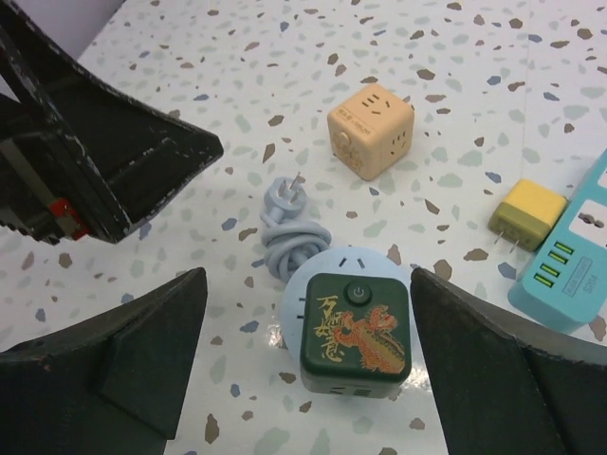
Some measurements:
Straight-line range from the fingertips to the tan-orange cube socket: 0.20 meters.
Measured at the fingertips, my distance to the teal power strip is 0.20 meters.
